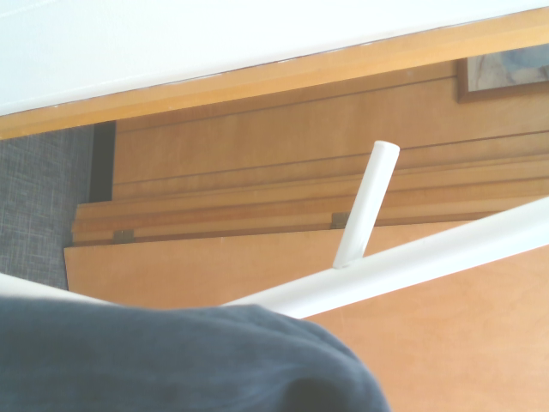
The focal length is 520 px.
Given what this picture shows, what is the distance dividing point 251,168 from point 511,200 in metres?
0.777

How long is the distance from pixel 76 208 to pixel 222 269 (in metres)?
0.629

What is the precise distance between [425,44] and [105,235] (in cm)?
147.8

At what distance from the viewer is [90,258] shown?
1755 millimetres

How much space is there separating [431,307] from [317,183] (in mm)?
488

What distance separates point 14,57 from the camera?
2.019 feet

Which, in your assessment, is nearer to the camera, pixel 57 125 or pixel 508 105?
pixel 57 125

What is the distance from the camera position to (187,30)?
554mm

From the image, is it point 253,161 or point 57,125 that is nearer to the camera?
point 57,125

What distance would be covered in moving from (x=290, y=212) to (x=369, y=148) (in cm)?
30.7

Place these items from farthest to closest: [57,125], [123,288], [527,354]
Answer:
[123,288], [527,354], [57,125]

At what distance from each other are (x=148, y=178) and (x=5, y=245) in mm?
498

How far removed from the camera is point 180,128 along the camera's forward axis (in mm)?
1860

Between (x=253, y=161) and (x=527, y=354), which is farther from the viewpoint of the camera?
(x=253, y=161)

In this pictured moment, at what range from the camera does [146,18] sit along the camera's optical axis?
0.535 m

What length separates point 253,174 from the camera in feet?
5.552

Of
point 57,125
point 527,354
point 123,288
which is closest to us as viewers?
point 57,125

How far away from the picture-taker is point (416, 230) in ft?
4.623

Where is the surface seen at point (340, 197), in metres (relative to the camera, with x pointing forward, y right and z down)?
(1.547, 0.195, -0.011)

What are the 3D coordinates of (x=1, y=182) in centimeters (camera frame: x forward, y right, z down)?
(155.0, -80.9, -5.6)

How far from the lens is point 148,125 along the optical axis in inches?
75.33

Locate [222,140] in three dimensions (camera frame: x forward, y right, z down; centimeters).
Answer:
(177.9, -18.1, -21.0)

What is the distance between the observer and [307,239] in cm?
151.8
